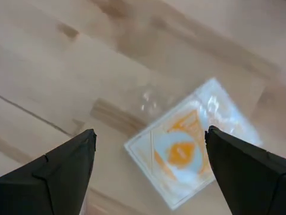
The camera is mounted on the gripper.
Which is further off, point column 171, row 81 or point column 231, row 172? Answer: point column 171, row 81
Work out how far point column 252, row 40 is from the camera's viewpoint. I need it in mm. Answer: 177
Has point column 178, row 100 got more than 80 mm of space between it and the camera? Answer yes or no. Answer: yes
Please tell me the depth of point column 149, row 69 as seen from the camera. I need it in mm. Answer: 177
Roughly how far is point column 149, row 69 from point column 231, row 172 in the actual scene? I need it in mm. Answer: 117
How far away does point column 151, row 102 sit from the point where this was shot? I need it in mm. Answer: 177
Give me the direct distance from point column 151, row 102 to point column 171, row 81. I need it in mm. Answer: 26
